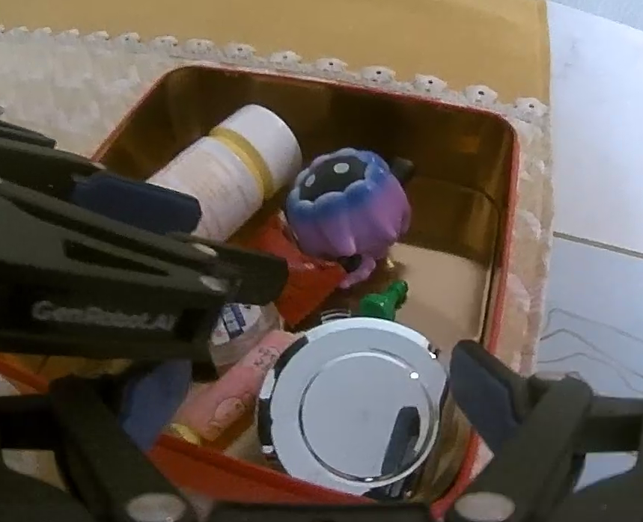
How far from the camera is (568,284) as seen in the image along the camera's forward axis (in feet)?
0.851

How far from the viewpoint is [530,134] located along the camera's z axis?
12.64 inches

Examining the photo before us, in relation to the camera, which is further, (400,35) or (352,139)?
(400,35)

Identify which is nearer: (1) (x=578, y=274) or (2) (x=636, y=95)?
(1) (x=578, y=274)

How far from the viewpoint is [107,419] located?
0.077 meters

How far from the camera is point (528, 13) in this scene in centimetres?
41.3

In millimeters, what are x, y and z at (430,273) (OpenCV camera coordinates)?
(52, 6, 264)

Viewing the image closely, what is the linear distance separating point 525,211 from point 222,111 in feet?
0.559

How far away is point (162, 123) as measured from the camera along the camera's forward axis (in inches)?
10.94

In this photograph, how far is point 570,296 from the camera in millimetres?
255

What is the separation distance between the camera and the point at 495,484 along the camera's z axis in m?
0.064

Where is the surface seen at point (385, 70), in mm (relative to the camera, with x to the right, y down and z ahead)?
(43, -129, 362)

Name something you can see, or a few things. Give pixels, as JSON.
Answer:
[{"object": "yellow band", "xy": [251, 160]}, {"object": "pink tube", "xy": [245, 382]}, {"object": "chrome round lid", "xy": [358, 404]}]

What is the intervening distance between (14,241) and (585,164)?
313mm

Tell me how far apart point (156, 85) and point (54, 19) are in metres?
0.286

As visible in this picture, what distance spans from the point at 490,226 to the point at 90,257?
0.207m

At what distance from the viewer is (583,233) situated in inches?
10.93

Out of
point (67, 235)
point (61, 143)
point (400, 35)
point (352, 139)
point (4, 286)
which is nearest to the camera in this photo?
point (4, 286)
